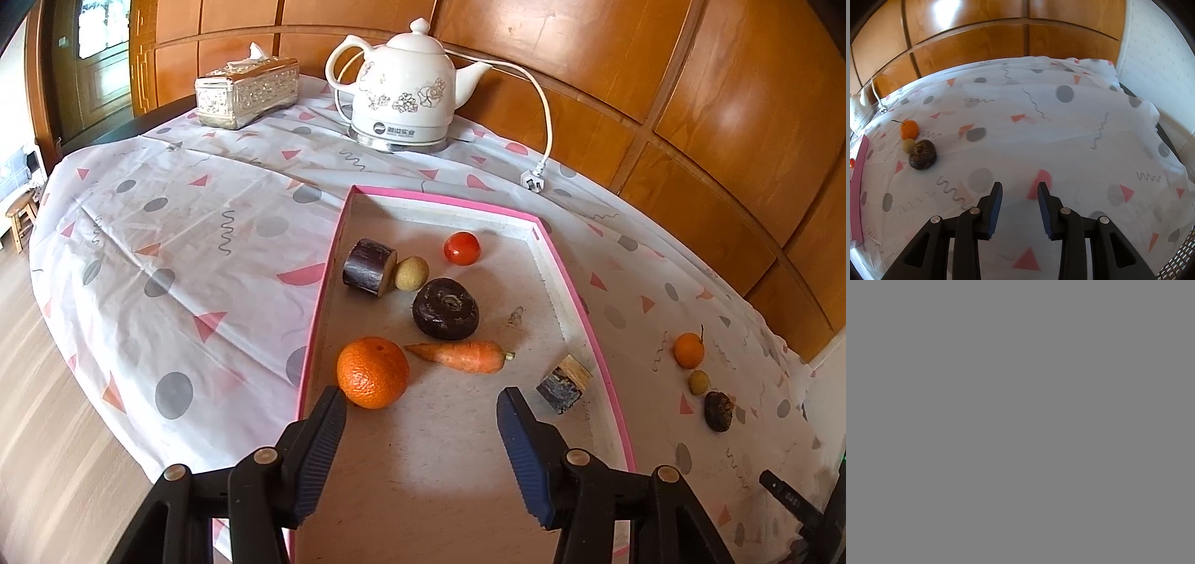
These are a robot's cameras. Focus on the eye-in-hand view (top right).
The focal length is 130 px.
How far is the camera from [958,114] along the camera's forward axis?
8.51 inches

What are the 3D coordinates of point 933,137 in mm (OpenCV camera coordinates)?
(-141, -22, 184)

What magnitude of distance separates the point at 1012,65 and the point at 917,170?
0.350 m

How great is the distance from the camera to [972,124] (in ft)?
0.646

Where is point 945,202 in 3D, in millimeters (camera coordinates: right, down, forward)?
(-83, 59, 124)

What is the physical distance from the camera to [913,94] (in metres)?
0.244

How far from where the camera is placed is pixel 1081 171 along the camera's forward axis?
144 mm

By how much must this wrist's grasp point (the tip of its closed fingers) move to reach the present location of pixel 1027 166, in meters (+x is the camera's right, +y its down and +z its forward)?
(0.008, -0.018, 0.021)

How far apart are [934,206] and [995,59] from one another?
1.349 feet

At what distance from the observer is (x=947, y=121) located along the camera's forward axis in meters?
0.206

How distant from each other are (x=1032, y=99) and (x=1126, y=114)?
0.172m

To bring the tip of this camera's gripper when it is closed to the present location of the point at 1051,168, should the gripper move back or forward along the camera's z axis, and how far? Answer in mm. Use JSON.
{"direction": "forward", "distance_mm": 18}

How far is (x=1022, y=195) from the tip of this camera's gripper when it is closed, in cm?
1.0

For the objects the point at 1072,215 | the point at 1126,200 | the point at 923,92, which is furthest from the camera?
the point at 923,92

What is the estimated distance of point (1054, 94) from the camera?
7.92 inches

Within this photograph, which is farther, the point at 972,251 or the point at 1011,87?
the point at 1011,87

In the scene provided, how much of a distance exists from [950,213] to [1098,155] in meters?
0.194

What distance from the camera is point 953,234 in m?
0.063

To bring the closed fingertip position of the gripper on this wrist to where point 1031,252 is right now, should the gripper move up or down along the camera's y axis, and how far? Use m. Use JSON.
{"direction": "down", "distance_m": 0.056}

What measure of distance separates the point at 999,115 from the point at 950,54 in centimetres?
31.7

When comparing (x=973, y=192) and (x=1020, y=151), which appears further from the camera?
(x=1020, y=151)

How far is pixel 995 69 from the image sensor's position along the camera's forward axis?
30.8 centimetres

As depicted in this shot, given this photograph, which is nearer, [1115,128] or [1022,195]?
[1022,195]

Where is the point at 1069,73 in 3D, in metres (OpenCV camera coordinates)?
(0.121, -0.188, 0.270)

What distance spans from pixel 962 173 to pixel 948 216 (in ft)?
0.178

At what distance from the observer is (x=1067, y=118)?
7.76 inches

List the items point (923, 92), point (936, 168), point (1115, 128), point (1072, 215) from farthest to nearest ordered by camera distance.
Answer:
point (923, 92) → point (1115, 128) → point (936, 168) → point (1072, 215)
